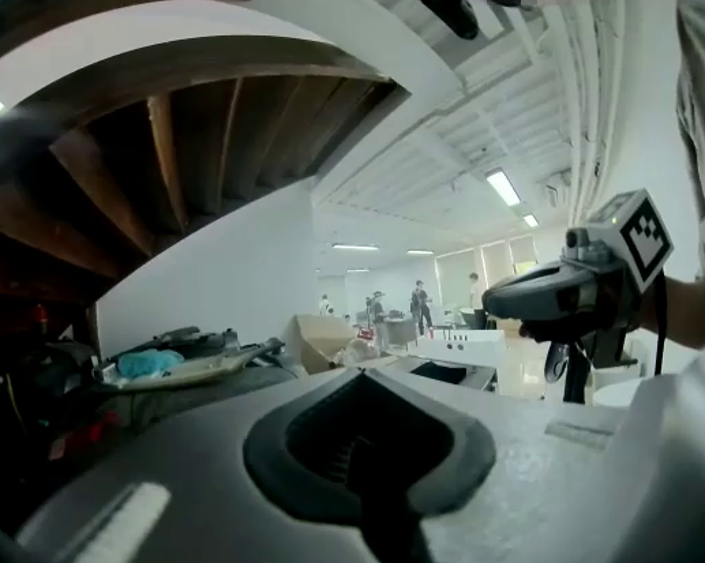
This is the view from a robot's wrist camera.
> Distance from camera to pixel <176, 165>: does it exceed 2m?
No
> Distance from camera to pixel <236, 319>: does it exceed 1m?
Yes
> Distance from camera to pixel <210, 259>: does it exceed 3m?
No
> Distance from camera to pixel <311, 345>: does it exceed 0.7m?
Yes
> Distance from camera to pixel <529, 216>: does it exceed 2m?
Yes
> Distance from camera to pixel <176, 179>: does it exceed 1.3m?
No
